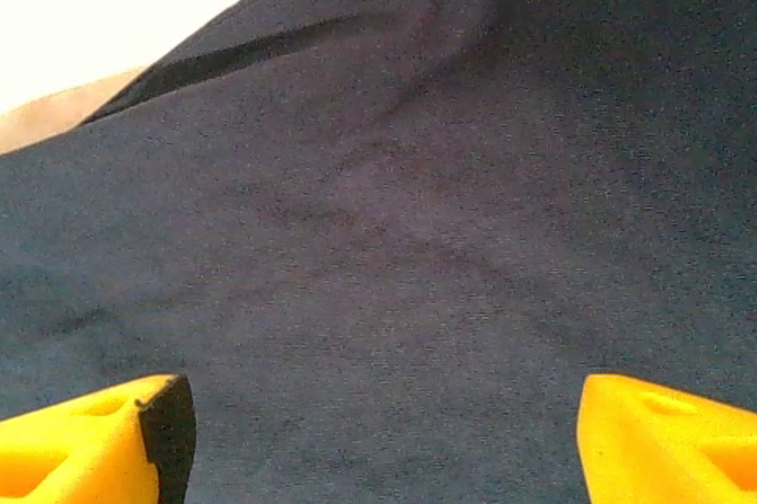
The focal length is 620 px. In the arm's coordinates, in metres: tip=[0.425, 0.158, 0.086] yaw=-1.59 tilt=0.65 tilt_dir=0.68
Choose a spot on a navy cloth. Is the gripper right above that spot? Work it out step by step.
Navy cloth: pixel (541, 134)
Where the gripper would land: (510, 317)
Error right in the image: about 0.008 m
Error up in the image: about 0.047 m
Image right, in the arm's axes = (cos(yaw), sin(yaw)) = (cos(-1.59), sin(-1.59)) = (-0.019, -1.000)
Image up, in the arm's axes = (-sin(yaw), cos(yaw)) = (1.000, -0.019)
Move = error right * image right + error up * image up = 0.008 * (-0.019, -1.000) + 0.047 * (1.000, -0.019) = (0.047, -0.009) m
Target = tip + move = (0.425, 0.158) + (0.047, -0.009) = (0.472, 0.149) m
Length of the move = sqrt(0.047^2 + (-0.009)^2) = 0.048 m
Lined up (within 0.02 m)? 0.048 >= 0.02, so no
